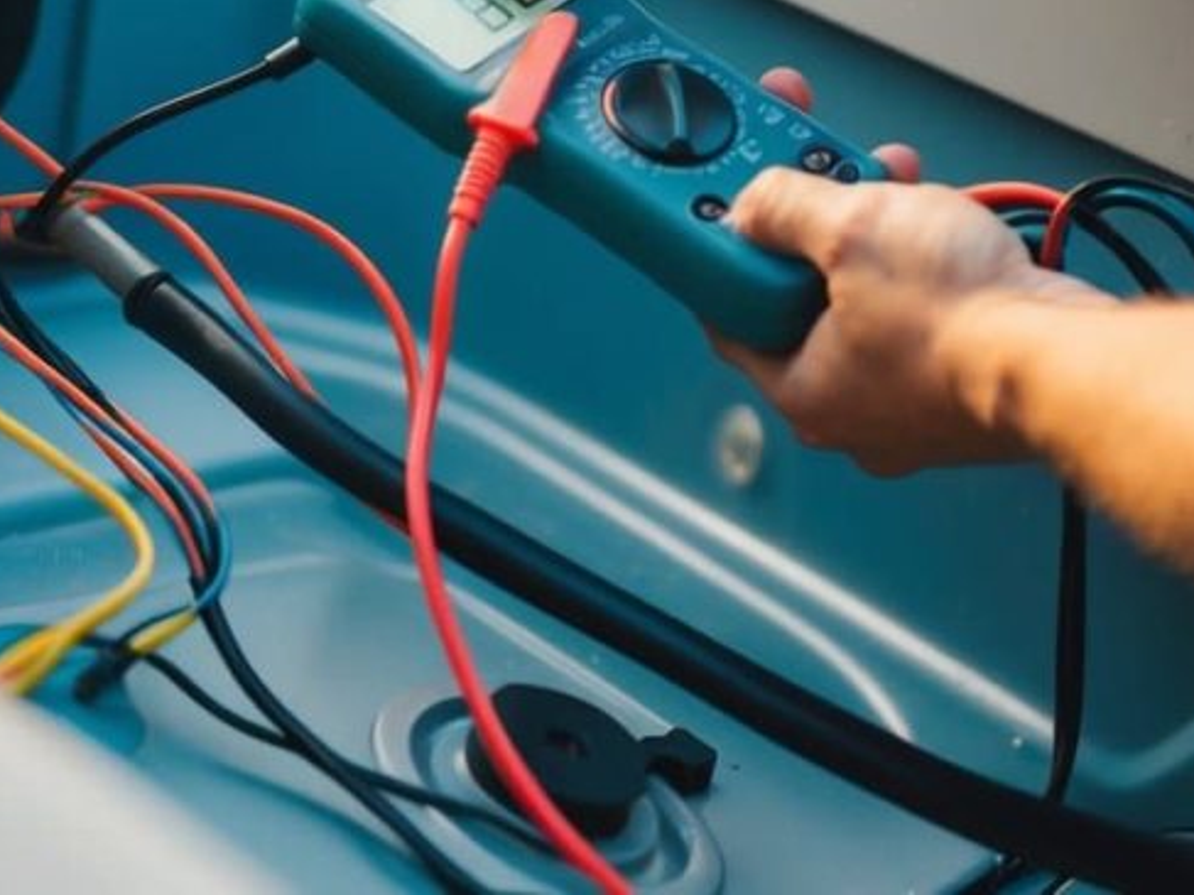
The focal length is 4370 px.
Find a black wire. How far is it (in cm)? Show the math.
Position in the image: (285, 746)
Edges: (84, 641), (545, 852)
Apparent size = √((545 − 84)² + (852 − 641)²) = 507 px
Actual size ≈ 15.8 cm
Depth = focal length × actual size ÷ apparent size = 4370 × 15.8 ÷ 507 = 136.2 cm
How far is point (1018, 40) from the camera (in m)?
1.43
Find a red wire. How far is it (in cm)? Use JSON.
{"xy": [45, 369], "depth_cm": 140.3}
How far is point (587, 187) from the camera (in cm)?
134.2
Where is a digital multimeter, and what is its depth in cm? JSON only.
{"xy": [599, 118], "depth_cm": 135.5}
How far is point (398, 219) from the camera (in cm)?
164.7
